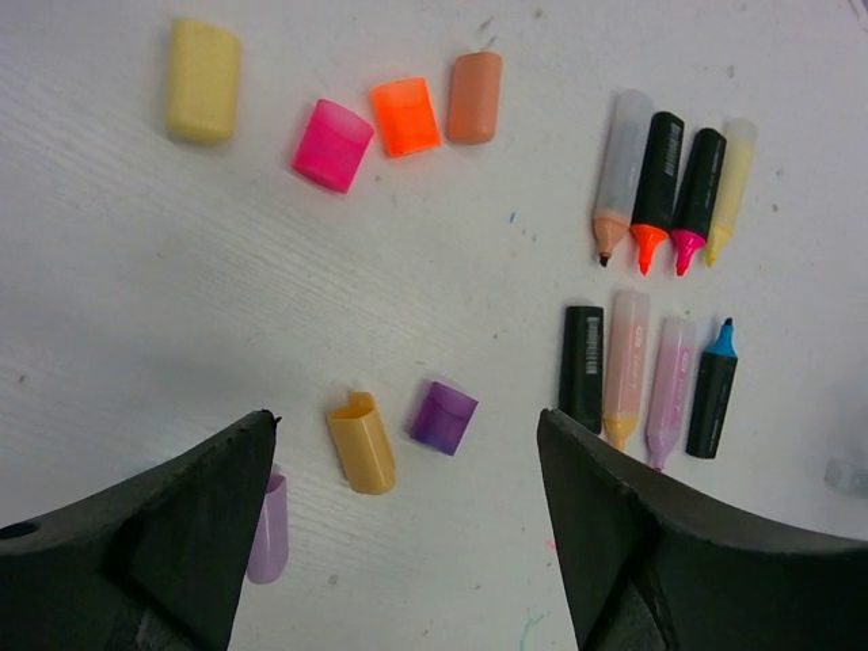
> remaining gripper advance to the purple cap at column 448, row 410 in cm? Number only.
6.1
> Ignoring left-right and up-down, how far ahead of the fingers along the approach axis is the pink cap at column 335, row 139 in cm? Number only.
12.5
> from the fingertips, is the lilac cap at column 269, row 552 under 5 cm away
no
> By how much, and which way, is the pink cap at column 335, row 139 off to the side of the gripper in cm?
3.5 to the left
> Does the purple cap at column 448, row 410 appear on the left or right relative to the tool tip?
right
